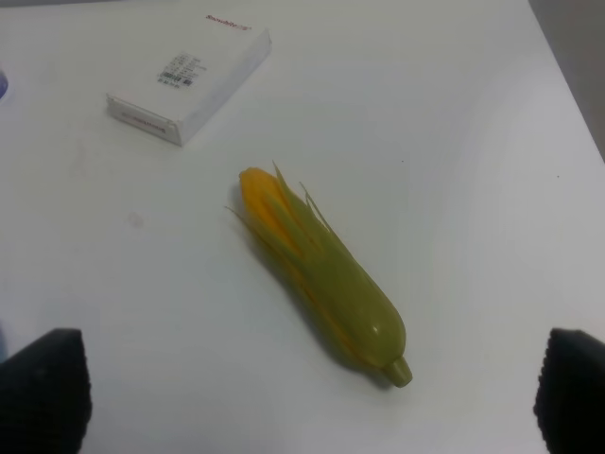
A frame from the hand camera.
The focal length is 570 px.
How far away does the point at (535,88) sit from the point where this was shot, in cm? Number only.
53.4
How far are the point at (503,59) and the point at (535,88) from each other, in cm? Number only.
4.9
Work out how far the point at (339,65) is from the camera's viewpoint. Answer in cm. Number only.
56.2
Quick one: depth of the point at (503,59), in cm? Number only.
56.0
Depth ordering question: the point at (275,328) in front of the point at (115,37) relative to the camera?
yes
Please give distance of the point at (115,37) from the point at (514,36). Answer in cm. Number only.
40.9
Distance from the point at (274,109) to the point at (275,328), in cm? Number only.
22.5
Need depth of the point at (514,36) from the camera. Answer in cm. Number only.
58.0
